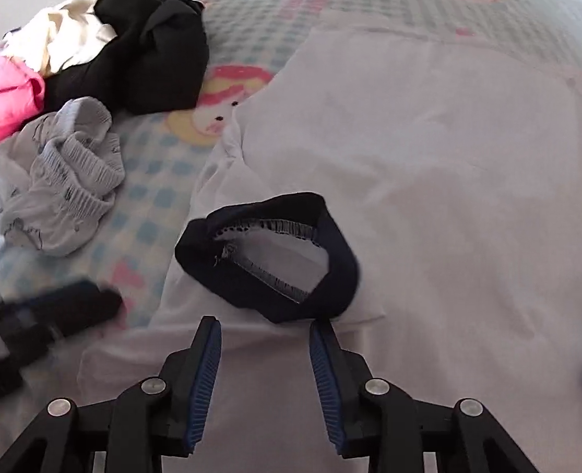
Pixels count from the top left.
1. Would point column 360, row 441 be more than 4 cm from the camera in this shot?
Yes.
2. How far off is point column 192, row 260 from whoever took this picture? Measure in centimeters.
14.8 cm.
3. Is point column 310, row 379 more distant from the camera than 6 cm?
Yes.
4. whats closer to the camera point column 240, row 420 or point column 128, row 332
Point column 240, row 420.
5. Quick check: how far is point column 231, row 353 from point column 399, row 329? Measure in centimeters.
8.1 cm.
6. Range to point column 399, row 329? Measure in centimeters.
14.4 cm.
